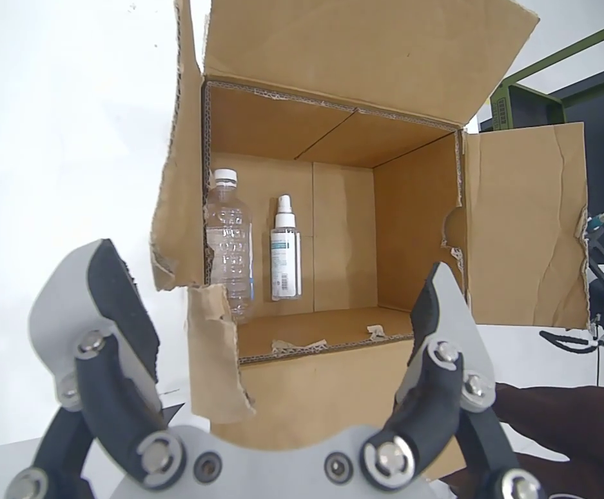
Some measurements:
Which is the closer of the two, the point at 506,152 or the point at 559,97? the point at 506,152
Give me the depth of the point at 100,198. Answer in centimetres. ~33.8 cm
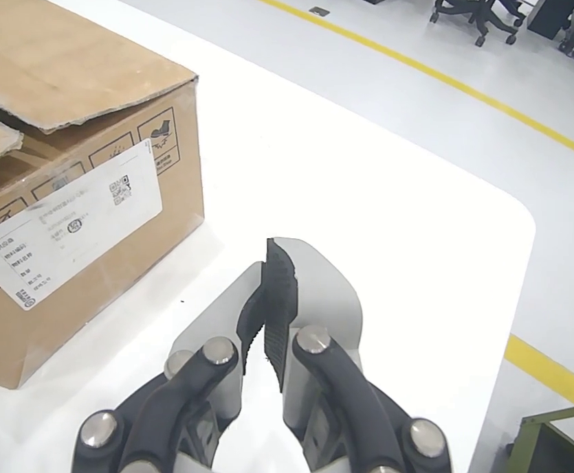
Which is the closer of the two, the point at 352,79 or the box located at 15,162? the box located at 15,162
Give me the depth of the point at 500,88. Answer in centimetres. ~210.5 cm
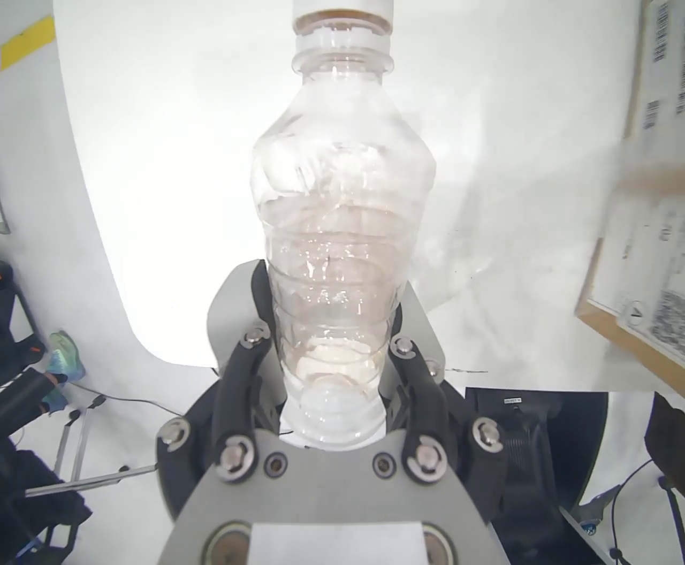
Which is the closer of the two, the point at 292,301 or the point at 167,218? the point at 292,301
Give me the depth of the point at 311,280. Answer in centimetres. ~8.6 cm
